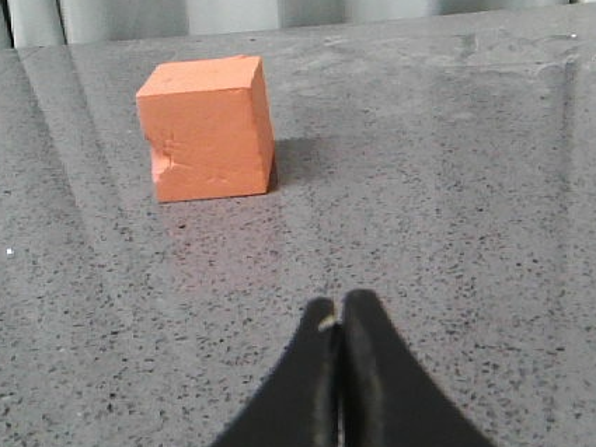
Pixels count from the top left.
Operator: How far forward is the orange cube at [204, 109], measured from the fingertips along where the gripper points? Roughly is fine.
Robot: 9 inches
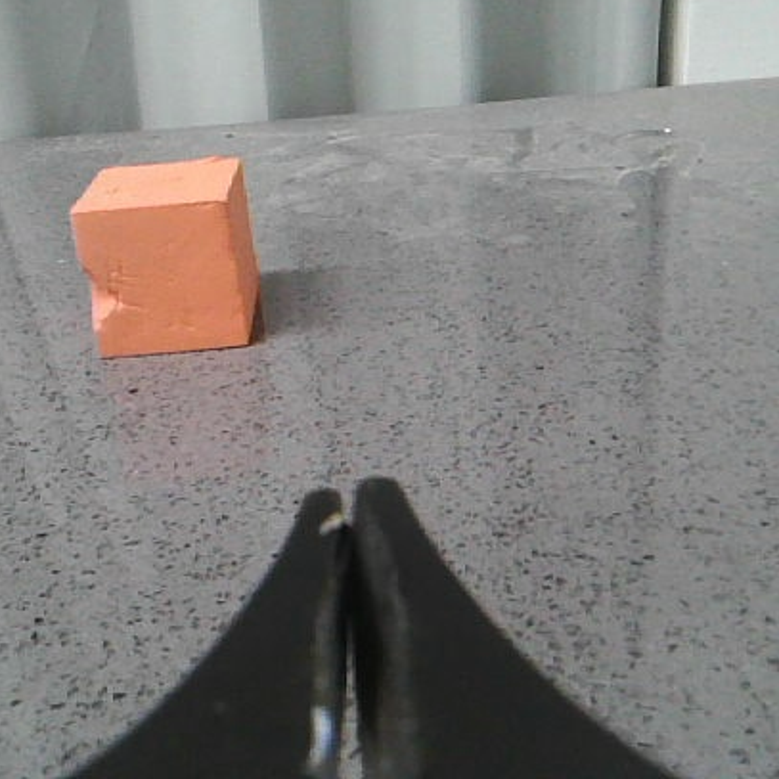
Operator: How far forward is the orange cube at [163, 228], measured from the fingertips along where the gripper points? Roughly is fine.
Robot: 9 inches
